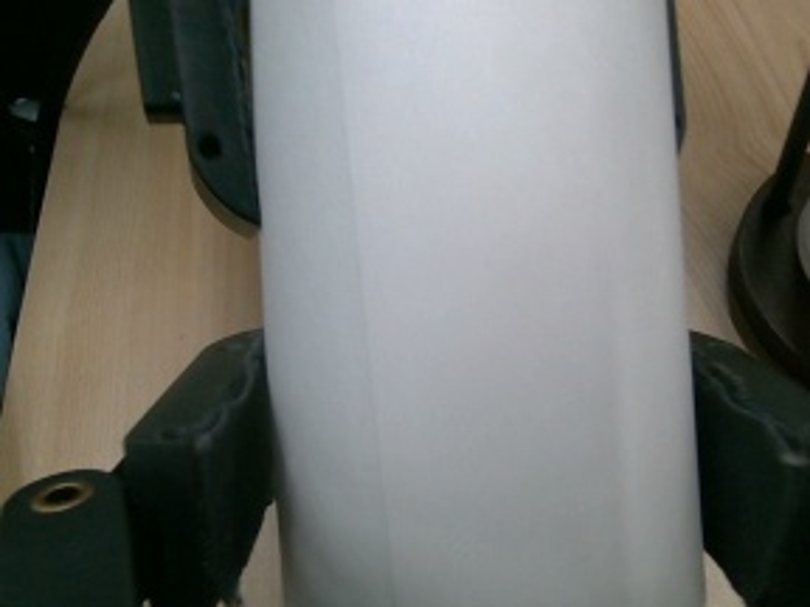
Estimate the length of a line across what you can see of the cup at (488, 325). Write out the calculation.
True size ≈ 5.5 cm
Edges: (264, 340), (685, 313)
Size in pixels = √((685 − 264)² + (340 − 313)²) = 422 px
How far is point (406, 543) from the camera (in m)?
0.070
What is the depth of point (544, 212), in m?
0.069
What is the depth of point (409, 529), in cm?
7.0
